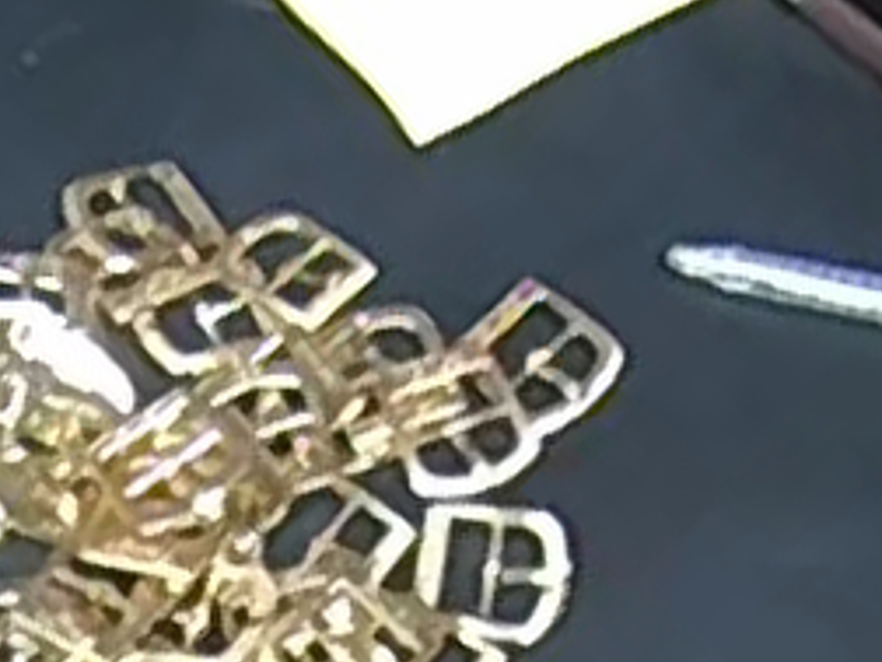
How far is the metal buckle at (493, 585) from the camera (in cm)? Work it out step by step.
Endpoints: (415, 576), (574, 576)
Real size ≈ 2.9 cm
Apparent size = 574 - 415 = 159 px
Focal length ≈ 2260 px
Depth = focal length * real size / apparent size = 2260 * 2.9 / 159 = 41.2 cm
